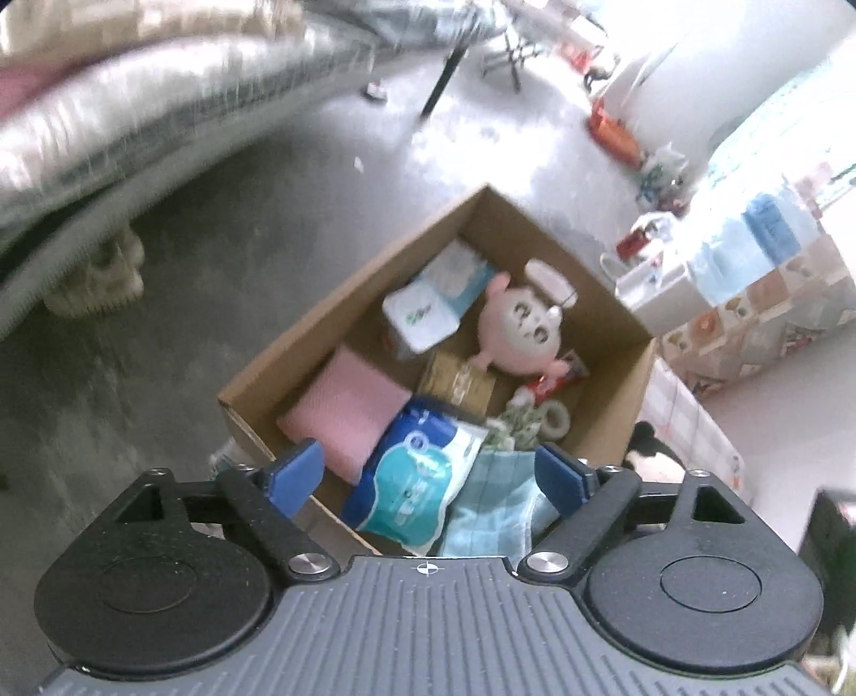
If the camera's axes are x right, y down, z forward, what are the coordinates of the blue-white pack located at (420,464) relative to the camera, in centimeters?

(-0.7, 9.1, 32.1)

